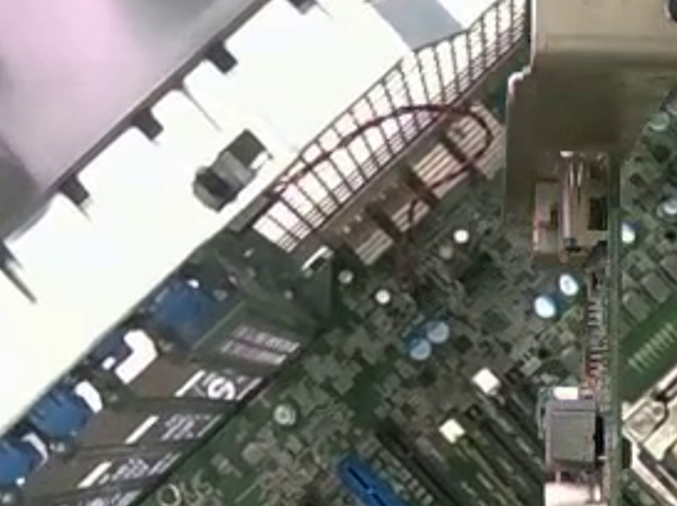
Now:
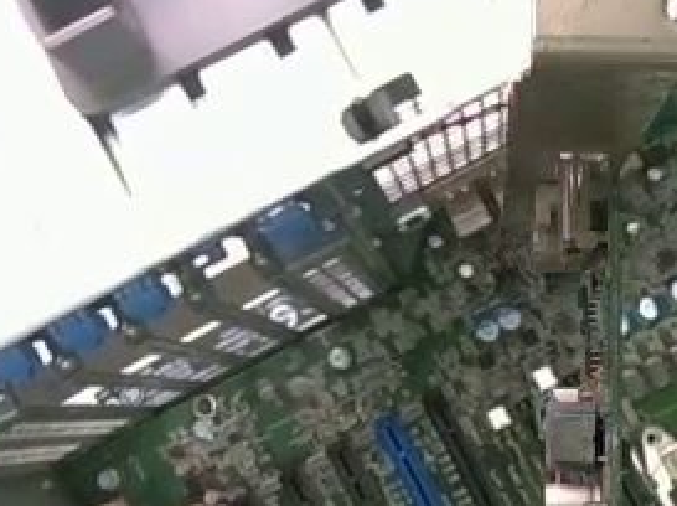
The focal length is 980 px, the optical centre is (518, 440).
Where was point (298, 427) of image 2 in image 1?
[264, 492]
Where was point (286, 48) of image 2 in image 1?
[154, 129]
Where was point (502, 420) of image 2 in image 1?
[455, 431]
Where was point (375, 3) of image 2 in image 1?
[227, 62]
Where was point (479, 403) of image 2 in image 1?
[431, 420]
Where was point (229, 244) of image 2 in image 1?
[131, 339]
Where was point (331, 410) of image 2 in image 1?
[290, 467]
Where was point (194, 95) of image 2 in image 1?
[79, 199]
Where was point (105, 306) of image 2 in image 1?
[26, 432]
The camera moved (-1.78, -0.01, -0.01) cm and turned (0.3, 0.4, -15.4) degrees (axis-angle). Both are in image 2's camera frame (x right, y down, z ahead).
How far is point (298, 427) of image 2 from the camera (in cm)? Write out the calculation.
In image 1: (264, 492)
Lens distortion: small
Corrected for the turn = (264, 492) rotated by (-0.3, -0.4, 15.4) degrees = (251, 427)
Shift in x = 251 - 298 = -47 px
Pixels from centre = 251 - 518 = -267 px
Depth = (focal length * move right - pixels from centre * move ahead) / shift = (980 * (-1.78) - (-267) * (-0.01)) / (-47) = (-1744.4 - 2.67) / (-47) = -1747.07 / (-47) = 37.2 cm
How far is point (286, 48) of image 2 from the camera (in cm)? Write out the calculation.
In image 1: (154, 129)
Lens distortion: small
Corrected for the turn = (154, 129) rotated by (-0.3, -0.4, 15.4) degrees = (242, 48)
Shift in x = 242 - 286 = -44 px
Pixels from centre = 242 - 518 = -276 px
Depth = (focal length * move right - pixels from centre * move ahead) / shift = (980 * (-1.78) - (-276) * (-0.01)) / (-44) = (-1744.4 - 2.76) / (-44) = -1747.16 / (-44) = 39.7 cm
